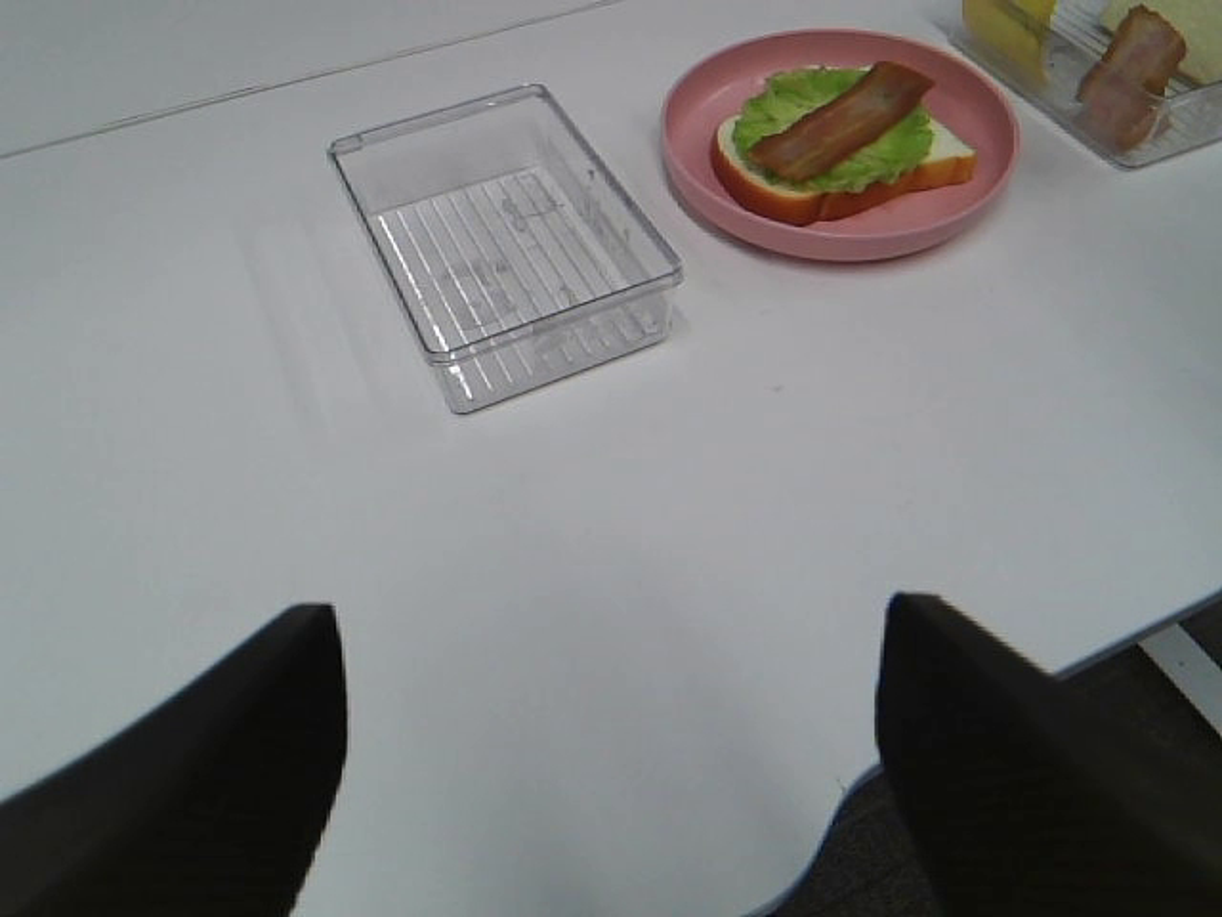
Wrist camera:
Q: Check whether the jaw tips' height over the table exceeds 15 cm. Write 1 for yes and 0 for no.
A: 1
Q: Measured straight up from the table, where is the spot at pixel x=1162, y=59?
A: 7.4 cm
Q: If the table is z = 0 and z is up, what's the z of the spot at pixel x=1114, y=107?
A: 3.1 cm
